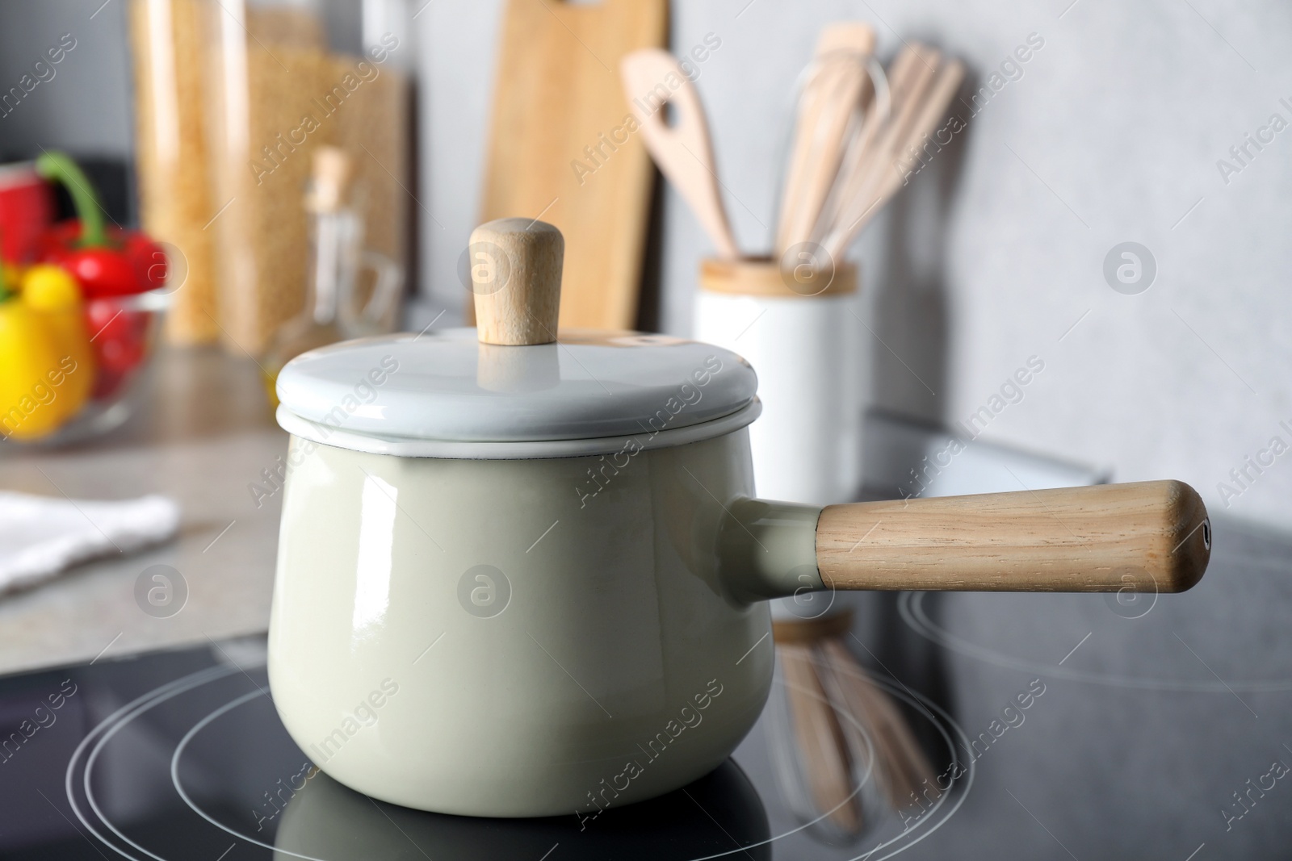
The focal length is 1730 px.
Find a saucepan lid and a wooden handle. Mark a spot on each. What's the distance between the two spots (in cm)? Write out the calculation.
Saucepan lid: at (514, 374), depth ≈ 57.4 cm
Wooden handle: at (1022, 540), depth ≈ 55.3 cm
Offset across the image ≈ 17.3 cm
Depth offset = 57.4 - 55.3 = 2.1 cm
Distance = √(offset across the image² + depth offset²) = √(17.3² + 2.1²) = 17.4 cm
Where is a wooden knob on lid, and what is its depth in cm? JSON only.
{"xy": [516, 280], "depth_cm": 60.6}
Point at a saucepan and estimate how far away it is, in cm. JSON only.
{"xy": [592, 555], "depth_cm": 56.0}
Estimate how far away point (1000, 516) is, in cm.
55.8
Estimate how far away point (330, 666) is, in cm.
57.7
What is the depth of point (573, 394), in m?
0.553
